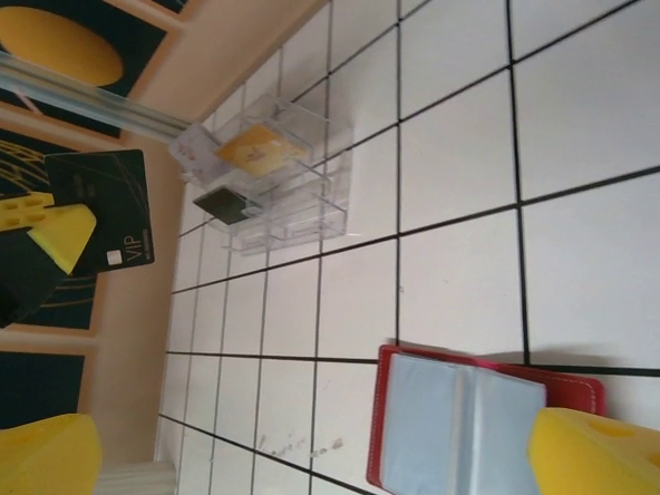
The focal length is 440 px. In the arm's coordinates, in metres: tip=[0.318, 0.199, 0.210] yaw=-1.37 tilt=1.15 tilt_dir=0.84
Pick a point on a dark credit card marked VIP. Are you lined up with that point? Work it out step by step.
Dark credit card marked VIP: at (103, 212)
Spot straight below the gripper: (654, 430)
Error right in the image: about -0.192 m
Error up in the image: about 0.133 m
Image right, in the arm's axes = (cos(yaw), sin(yaw)) = (cos(-1.37), sin(-1.37)) = (0.199, -0.980)
Image up, in the arm's axes = (-sin(yaw), cos(yaw)) = (0.980, 0.199)
Move = error right * image right + error up * image up = -0.192 * (0.199, -0.980) + 0.133 * (0.980, 0.199) = (0.092, 0.215) m
Goal = tip + move = (0.318, 0.199) + (0.092, 0.215) = (0.410, 0.414) m
Length of the move = sqrt(0.092^2 + 0.215^2) = 0.234 m
Lined up (within 0.02 m)? 0.234 >= 0.02, so no
